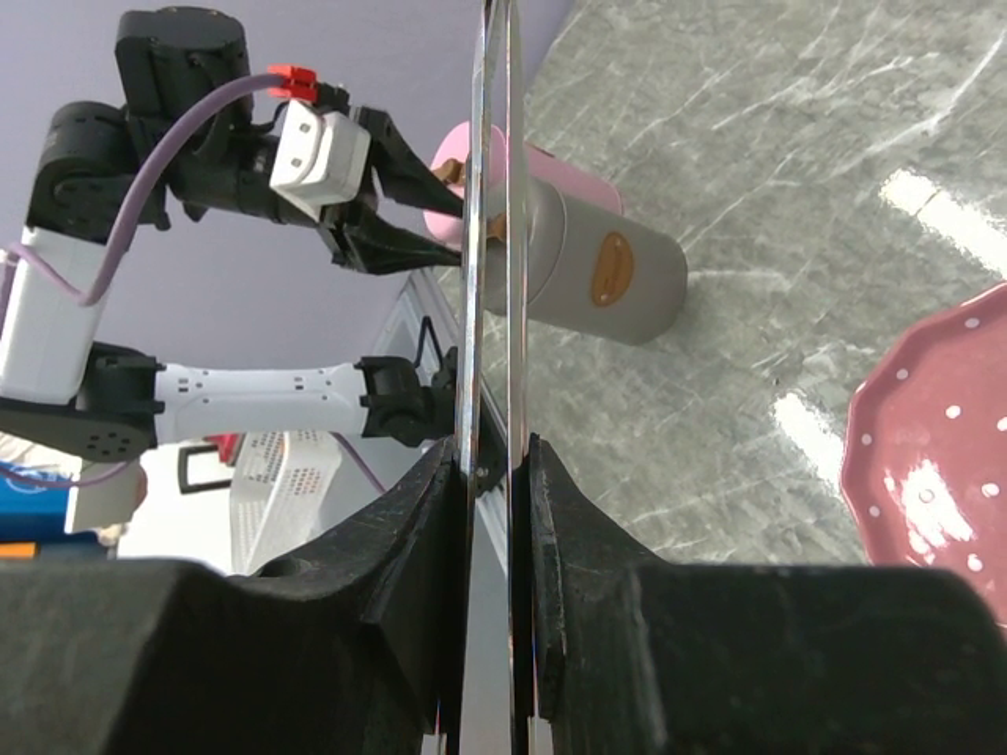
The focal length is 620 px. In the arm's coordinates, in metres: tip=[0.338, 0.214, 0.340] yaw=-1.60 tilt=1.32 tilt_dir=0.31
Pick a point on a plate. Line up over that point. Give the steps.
Plate: at (924, 460)
Going straight down, the gripper lands at: (967, 507)
Error right in the picture ≈ -0.017 m
Error up in the picture ≈ 0.028 m
Picture right, in the arm's axes = (cos(yaw), sin(yaw)) = (cos(-1.60), sin(-1.60)) = (-0.029, -1.000)
Picture up, in the arm's axes = (-sin(yaw), cos(yaw)) = (1.000, -0.029)
Move = error right * picture right + error up * picture up = -0.017 * (-0.029, -1.000) + 0.028 * (1.000, -0.029) = (0.028, 0.016) m
Goal = tip + move = (0.338, 0.214) + (0.028, 0.016) = (0.366, 0.230) m
Length of the move = sqrt(0.028^2 + 0.016^2) = 0.032 m
Lined up already (within 0.02 m)? 0.032 >= 0.02, so no
